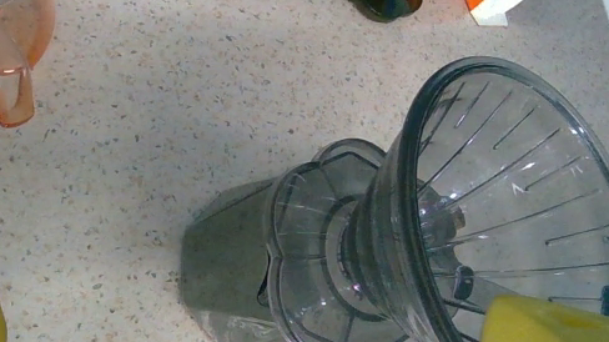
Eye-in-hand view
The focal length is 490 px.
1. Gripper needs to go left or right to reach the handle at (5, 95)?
left
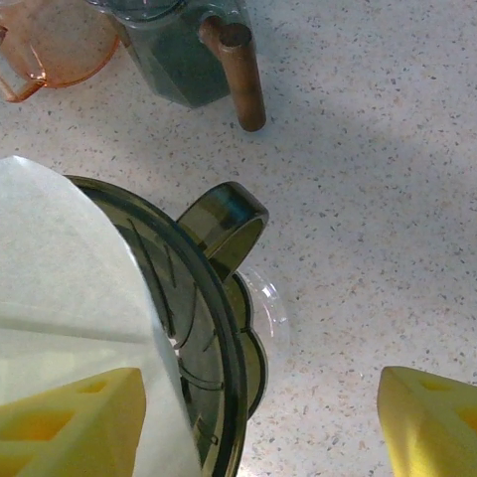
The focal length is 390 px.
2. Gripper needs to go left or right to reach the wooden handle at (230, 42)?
left
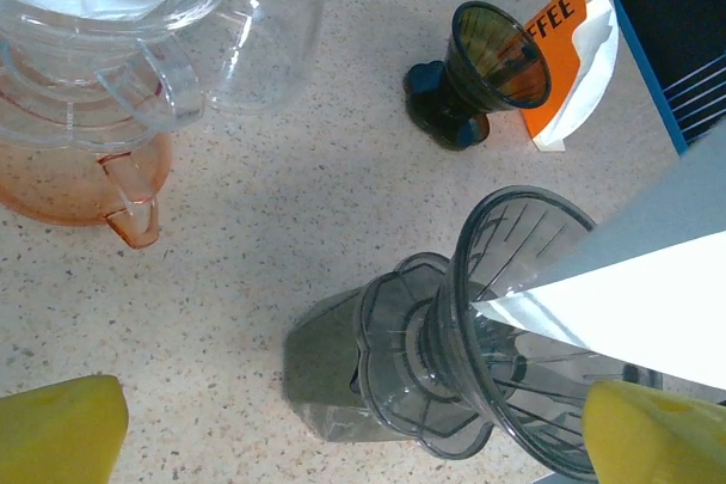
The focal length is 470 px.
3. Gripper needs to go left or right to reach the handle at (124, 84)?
left
